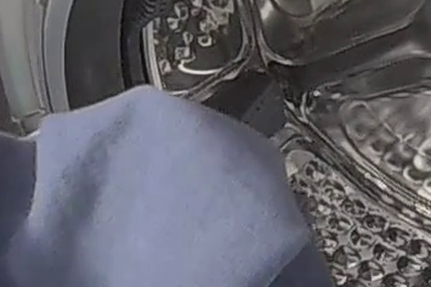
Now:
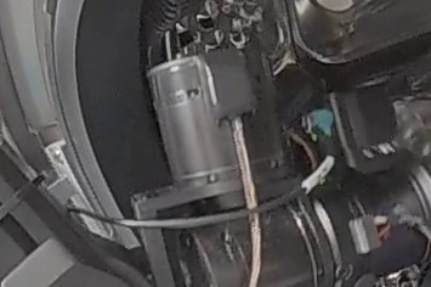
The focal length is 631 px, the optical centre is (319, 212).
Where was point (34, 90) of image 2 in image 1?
[19, 80]
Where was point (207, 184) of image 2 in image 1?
moved
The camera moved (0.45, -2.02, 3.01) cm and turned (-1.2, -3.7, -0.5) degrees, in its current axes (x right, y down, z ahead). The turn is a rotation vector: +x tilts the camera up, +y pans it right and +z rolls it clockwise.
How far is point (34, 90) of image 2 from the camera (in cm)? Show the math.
In image 1: (19, 80)
Lens distortion: too large to triangulate
Estimated depth ≈ 34.7 cm
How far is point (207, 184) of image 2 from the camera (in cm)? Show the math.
In image 1: it moved, so can't triangulate
Estimated depth ≈ 25.2 cm
